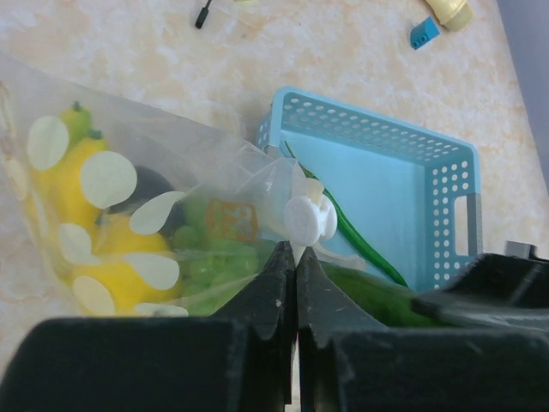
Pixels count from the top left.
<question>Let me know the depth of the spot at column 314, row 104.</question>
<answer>Approximately 38 cm</answer>
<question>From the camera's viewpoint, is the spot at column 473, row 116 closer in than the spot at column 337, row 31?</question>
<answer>No</answer>
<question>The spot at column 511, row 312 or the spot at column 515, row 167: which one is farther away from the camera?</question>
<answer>The spot at column 515, row 167</answer>
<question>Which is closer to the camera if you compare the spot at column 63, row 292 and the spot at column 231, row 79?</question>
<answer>The spot at column 63, row 292</answer>
